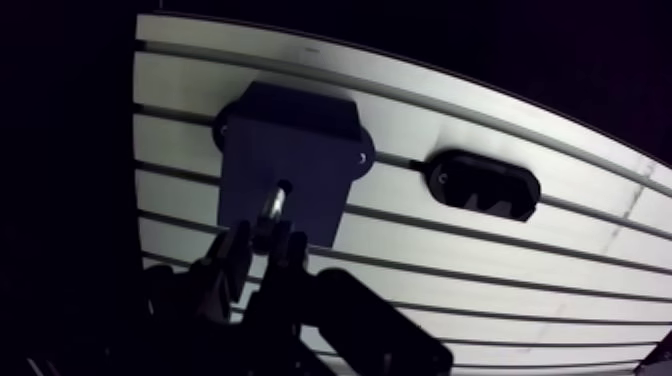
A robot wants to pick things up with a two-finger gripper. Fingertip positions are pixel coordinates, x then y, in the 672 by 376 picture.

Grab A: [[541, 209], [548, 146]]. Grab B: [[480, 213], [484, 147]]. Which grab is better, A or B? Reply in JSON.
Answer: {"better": "B", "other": "slips"}

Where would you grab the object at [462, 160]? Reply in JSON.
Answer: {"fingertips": [[487, 222], [495, 141]]}

